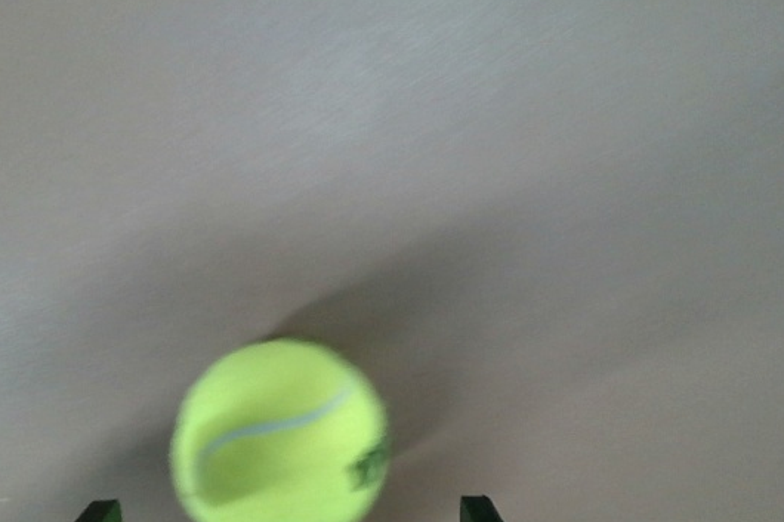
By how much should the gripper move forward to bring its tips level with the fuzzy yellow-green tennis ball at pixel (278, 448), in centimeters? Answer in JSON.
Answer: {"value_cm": 0.7}
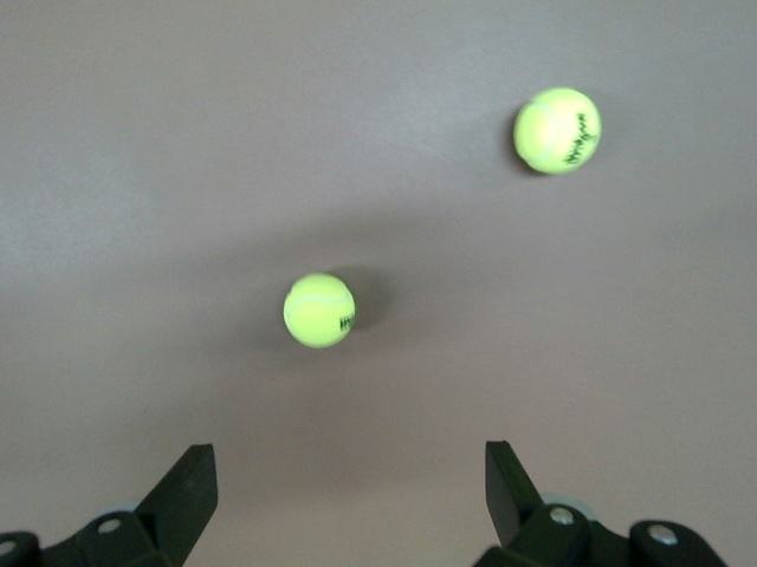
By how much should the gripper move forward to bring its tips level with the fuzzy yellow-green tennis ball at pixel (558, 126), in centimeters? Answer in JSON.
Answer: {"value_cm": 22.7}
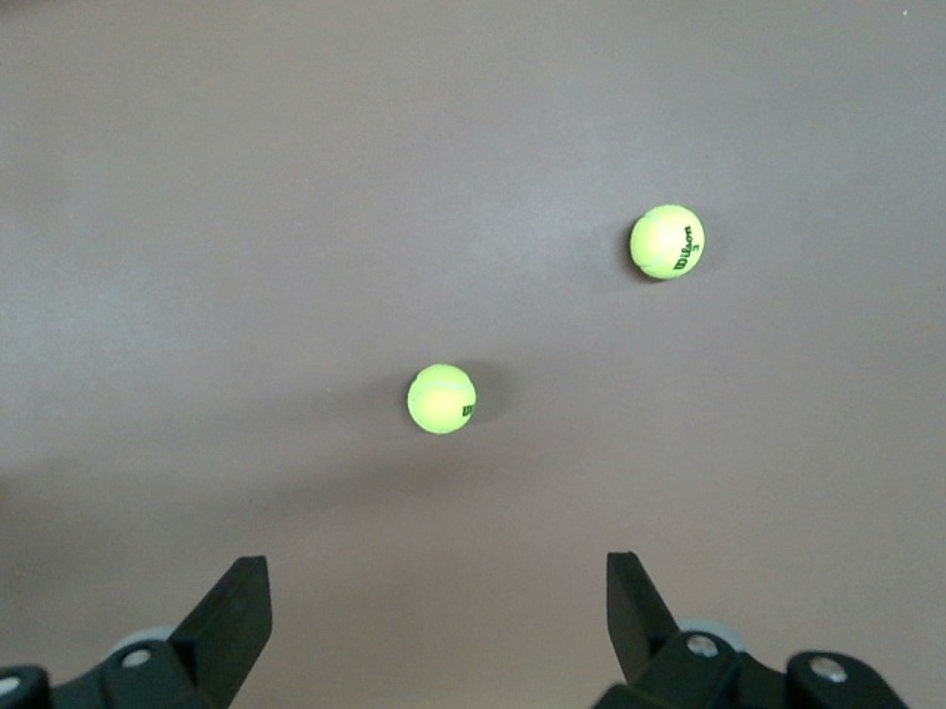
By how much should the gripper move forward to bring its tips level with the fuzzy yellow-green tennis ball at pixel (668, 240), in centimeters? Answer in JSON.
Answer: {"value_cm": 38.0}
